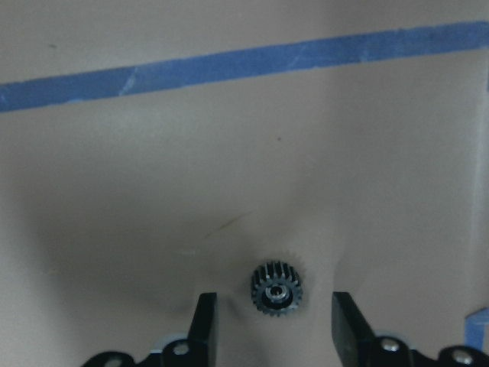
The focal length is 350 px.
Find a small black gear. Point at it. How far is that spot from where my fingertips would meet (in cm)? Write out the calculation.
Where the fingertips would meet: pixel (274, 312), depth ~ 16.0 cm
Small black gear: pixel (276, 282), depth ~ 15.1 cm
Forward = object depth - fingertip depth = 15.1 - 16.0 = -0.9 cm
Right of the fingertips ~ 0.0 cm
Down from the fingertips ~ -1.6 cm
Distance = sqrt(forward**2 + right**2 + down**2) = sqrt((-0.9)**2 + 0.0**2 + (-1.6)**2) = 1.8 cm
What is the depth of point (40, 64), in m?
0.128
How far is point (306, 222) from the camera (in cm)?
15.1
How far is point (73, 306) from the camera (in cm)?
16.0
